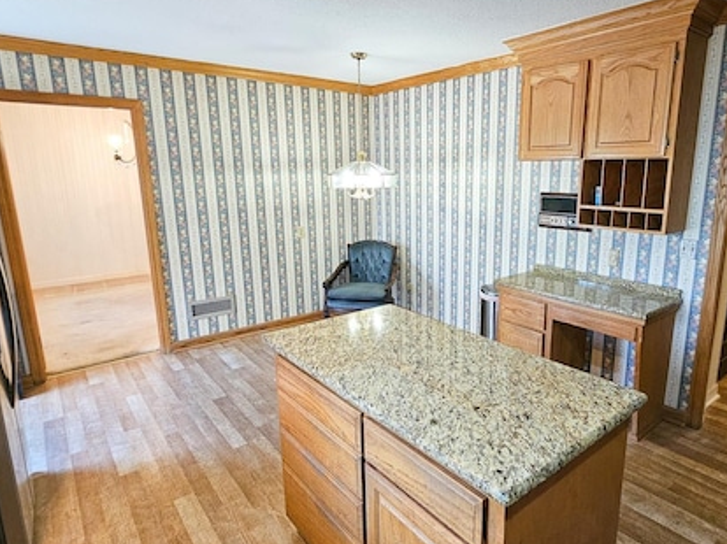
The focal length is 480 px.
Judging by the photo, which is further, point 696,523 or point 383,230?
point 383,230

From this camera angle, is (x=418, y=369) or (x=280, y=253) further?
(x=280, y=253)

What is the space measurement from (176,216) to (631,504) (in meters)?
4.10

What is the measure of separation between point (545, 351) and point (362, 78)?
10.7 ft

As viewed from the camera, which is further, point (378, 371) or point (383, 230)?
point (383, 230)

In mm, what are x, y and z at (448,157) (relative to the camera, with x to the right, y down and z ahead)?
(822, -1075, 4509)

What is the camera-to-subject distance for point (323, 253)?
5.45m

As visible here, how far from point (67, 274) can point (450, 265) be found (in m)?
5.68

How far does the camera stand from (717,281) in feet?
8.71

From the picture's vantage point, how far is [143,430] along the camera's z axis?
3.35m

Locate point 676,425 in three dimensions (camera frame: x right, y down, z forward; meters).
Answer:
(2.07, 1.01, 2.93)

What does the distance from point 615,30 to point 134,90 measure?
11.9 feet

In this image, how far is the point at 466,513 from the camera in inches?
46.3

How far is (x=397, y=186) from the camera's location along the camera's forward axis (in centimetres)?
523

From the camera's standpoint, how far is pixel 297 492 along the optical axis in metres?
2.09

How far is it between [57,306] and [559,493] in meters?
6.79

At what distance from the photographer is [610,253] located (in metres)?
3.25

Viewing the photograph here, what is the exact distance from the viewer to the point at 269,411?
3.45 metres

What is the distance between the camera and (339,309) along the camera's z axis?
461cm

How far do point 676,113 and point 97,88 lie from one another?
412 centimetres

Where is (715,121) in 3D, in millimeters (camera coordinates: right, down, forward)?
(2056, -875, 2607)

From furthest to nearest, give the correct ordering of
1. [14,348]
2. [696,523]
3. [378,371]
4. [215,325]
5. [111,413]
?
1. [215,325]
2. [111,413]
3. [14,348]
4. [696,523]
5. [378,371]

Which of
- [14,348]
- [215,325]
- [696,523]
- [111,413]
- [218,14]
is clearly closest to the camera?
[696,523]
